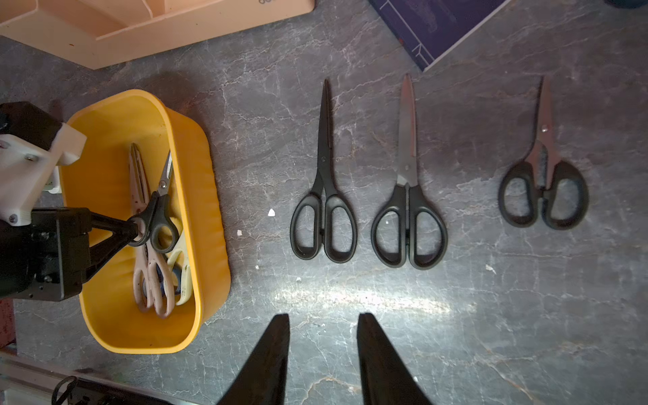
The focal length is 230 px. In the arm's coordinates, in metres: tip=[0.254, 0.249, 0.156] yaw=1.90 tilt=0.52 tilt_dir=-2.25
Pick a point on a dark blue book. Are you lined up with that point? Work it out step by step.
Dark blue book: pixel (430, 26)
Where the gripper would land: (362, 248)
Gap right in the picture ~ 0.058 m
Gap up in the picture ~ 0.192 m
Picture right, in the arm's axes = (cos(yaw), sin(yaw)) = (cos(1.90), sin(1.90)) = (-0.323, 0.946)
Picture up, in the arm's axes = (-sin(yaw), cos(yaw)) = (-0.946, -0.323)
Move = gap right * picture right + gap up * picture up = 0.058 * (-0.323, 0.946) + 0.192 * (-0.946, -0.323) = (-0.200, -0.007) m
New position = tip + move = (0.254, 0.249) + (-0.200, -0.007) = (0.054, 0.242) m
Distance to move = sqrt((-0.200)**2 + (-0.007)**2) = 0.200 m
Lined up (within 0.02 m)? 0.200 >= 0.02, so no
